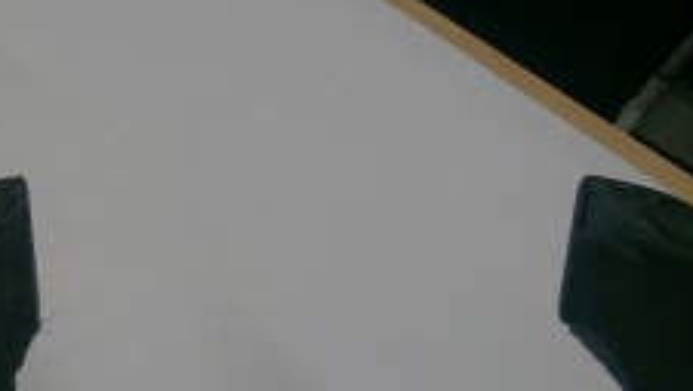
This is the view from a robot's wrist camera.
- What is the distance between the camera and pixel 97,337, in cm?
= 19.1
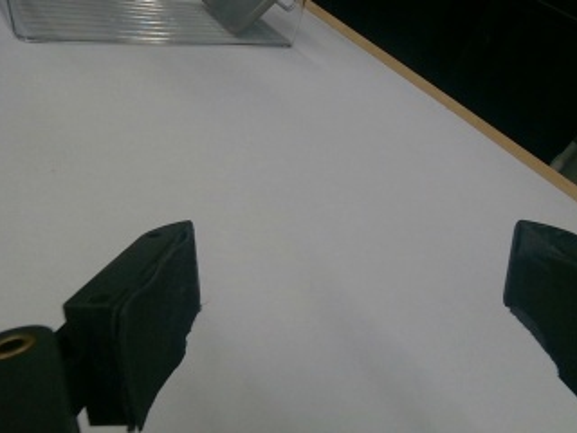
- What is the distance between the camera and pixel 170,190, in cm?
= 22.3
